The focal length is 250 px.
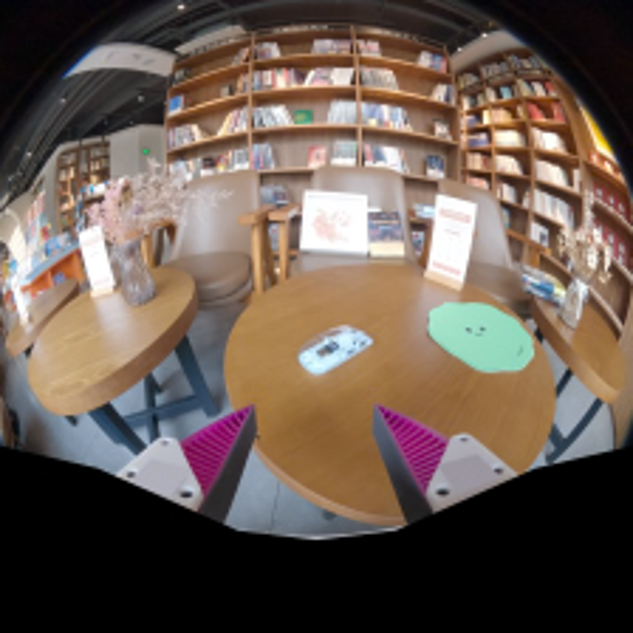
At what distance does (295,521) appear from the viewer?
50.2 cm

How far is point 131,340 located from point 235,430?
0.393 meters

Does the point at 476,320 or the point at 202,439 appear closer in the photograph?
the point at 202,439

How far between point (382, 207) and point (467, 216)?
67.0 centimetres

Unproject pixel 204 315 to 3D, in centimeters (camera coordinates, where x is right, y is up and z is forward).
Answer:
(-73.6, 0.3, 151.5)

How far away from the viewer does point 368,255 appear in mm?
1030

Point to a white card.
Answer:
[97,261]

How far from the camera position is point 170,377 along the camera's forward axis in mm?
988

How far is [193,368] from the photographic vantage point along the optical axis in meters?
0.691

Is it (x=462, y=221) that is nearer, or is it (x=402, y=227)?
(x=462, y=221)

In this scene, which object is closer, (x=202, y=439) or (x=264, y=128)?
(x=202, y=439)

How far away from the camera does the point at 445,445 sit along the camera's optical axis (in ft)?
0.308

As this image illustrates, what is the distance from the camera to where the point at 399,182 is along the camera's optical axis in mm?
1031

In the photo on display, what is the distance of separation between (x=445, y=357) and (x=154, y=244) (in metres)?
1.403

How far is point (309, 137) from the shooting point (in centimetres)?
177.3

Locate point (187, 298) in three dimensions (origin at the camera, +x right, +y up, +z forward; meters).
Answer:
(-0.288, 0.039, 0.500)

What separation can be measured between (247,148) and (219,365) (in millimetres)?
1748

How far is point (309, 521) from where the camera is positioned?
50.2 centimetres
